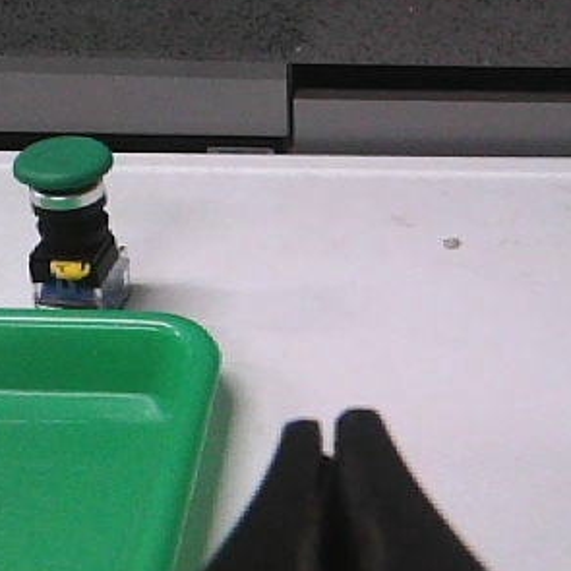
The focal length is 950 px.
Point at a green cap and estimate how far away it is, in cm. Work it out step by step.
Position in the image: (60, 163)
Edges: (14, 164), (111, 164)
Apparent size = 111 - 14 = 97 px
Physical size ~ 3.7 cm
Distance = focal length * physical size / apparent size = 950 * 3.7 / 97 = 36.2 cm
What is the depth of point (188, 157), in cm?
54.4
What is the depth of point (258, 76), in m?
0.528
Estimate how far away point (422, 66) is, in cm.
53.5
